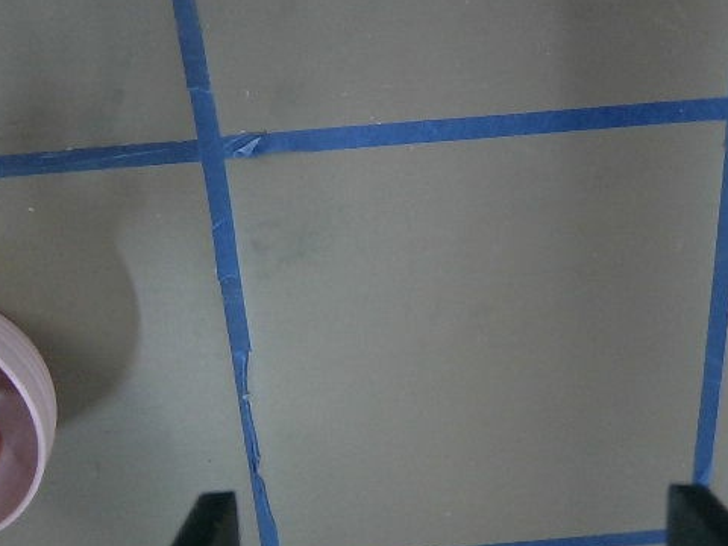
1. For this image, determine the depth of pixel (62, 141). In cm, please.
31.0 centimeters.
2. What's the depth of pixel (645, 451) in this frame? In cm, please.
36.8 centimeters.
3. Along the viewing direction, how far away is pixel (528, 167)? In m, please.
0.313 meters.
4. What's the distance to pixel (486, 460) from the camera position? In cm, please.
36.9 centimeters.
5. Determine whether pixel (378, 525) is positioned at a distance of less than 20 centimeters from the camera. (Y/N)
N.
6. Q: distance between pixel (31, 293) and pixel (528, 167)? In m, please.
0.237 meters.
